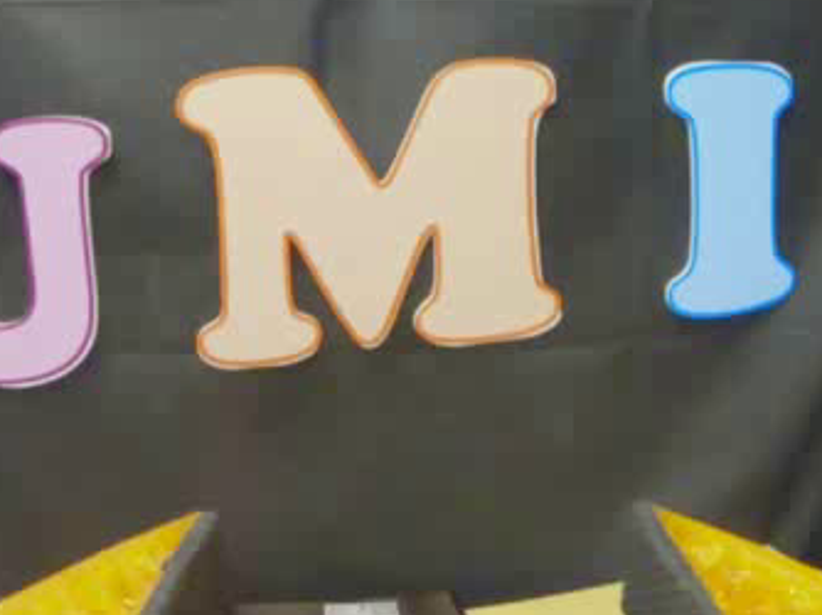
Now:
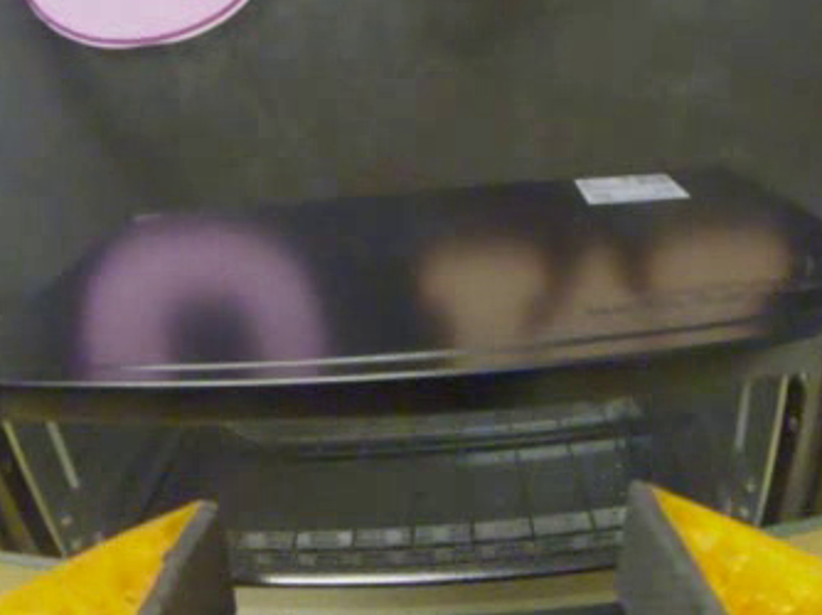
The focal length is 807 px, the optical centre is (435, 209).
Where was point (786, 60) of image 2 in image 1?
[549, 426]
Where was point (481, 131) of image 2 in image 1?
[272, 487]
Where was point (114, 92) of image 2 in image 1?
out of view
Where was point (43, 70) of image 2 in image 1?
out of view
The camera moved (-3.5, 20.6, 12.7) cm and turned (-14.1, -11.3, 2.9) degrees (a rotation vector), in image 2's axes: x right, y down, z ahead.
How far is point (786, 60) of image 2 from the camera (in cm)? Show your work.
Match in image 1: (549, 426)
Lens distortion: too large to triangulate
Estimated depth ~ 68.0 cm
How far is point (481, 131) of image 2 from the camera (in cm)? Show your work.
Match in image 1: (272, 487)
Lens distortion: too large to triangulate
Estimated depth ~ 70.0 cm
